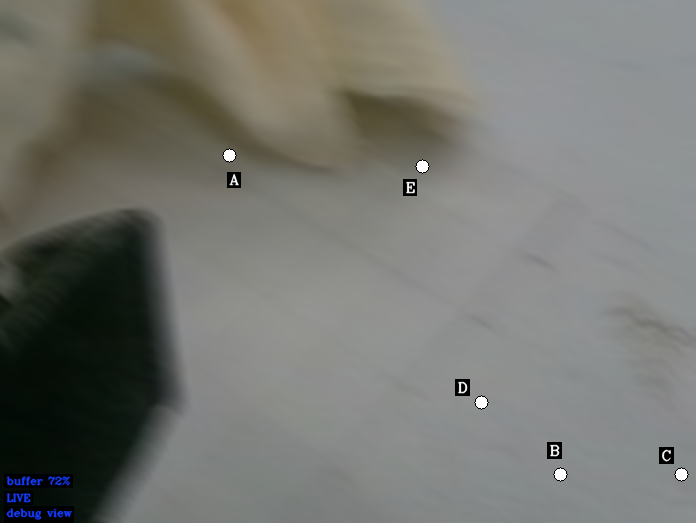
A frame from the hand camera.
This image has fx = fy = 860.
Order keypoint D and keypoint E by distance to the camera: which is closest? keypoint D
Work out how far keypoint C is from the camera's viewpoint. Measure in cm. 16.7
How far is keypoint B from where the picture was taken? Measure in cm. 17.0
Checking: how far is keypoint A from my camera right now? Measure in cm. 23.9
